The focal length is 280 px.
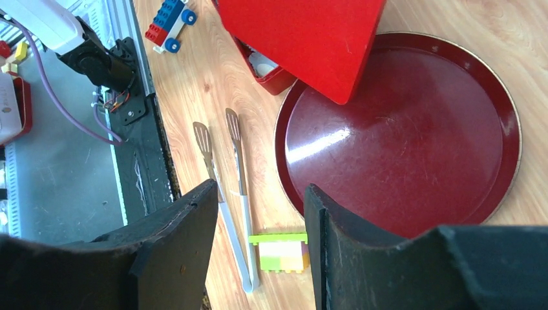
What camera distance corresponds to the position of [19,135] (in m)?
0.715

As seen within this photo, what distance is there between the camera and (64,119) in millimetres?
668

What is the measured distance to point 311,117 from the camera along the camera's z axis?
1.414 ft

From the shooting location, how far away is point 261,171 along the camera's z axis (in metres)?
0.454

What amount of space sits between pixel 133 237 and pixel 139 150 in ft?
1.758

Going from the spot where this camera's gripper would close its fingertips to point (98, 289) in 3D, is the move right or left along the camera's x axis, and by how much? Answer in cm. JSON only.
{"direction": "left", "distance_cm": 2.7}

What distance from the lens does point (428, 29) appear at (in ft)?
1.270

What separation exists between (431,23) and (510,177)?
0.228m

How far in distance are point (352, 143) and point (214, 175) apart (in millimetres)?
230

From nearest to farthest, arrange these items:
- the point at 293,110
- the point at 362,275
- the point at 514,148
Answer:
the point at 362,275 < the point at 514,148 < the point at 293,110

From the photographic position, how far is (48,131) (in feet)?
2.252

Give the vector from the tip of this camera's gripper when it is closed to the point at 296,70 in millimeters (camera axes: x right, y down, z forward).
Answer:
(38, -125, 211)

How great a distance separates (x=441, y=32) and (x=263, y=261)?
40.6cm

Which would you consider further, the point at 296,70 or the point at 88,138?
the point at 88,138

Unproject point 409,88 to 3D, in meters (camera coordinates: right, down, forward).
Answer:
(0.192, -0.090, 0.383)

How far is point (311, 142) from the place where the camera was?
425 mm

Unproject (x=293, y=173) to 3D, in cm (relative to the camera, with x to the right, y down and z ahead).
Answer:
(3.4, 3.1, 42.9)

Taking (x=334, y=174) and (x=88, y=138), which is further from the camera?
(x=88, y=138)

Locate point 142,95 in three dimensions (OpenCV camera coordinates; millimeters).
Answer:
(-266, -119, 571)

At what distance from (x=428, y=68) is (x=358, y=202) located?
20.7 cm

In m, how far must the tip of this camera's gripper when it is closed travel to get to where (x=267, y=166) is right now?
0.302

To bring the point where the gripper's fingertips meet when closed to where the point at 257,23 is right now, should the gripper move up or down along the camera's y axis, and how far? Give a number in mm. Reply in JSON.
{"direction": "up", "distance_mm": 188}

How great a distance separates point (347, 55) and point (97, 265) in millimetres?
302

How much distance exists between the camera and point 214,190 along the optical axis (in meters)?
0.142

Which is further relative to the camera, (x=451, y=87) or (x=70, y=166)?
(x=70, y=166)

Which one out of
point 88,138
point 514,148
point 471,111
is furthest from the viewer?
point 88,138

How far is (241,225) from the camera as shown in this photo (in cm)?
45.3
